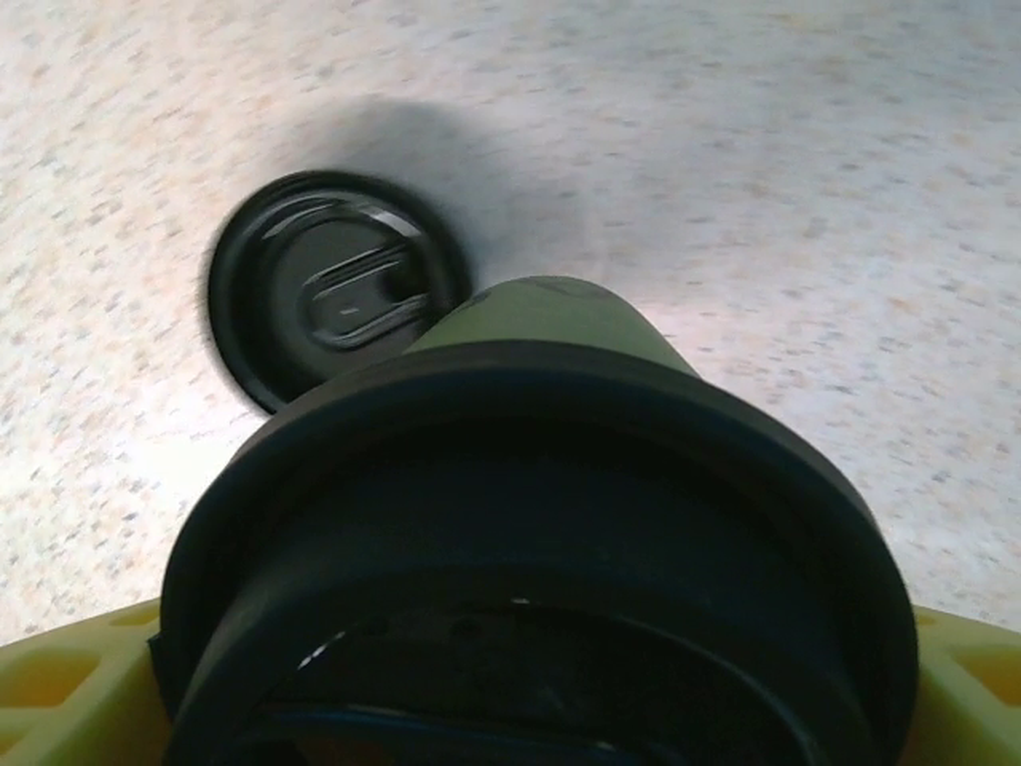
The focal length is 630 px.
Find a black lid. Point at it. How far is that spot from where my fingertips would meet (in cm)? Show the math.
Where the fingertips would meet: pixel (522, 621), depth ≈ 9.3 cm
Black lid: pixel (335, 267), depth ≈ 21.7 cm
Ahead = object depth - fingertip depth = 21.7 - 9.3 = 12.4 cm
Right of the fingertips ≈ -6.3 cm
Down from the fingertips ≈ -7.7 cm
Distance = √(ahead² + right² + down²) = √(12.4² + (-6.3)² + (-7.7)²) = 15.9 cm
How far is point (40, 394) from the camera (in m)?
0.267
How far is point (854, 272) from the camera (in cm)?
23.9
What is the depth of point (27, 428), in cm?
27.2
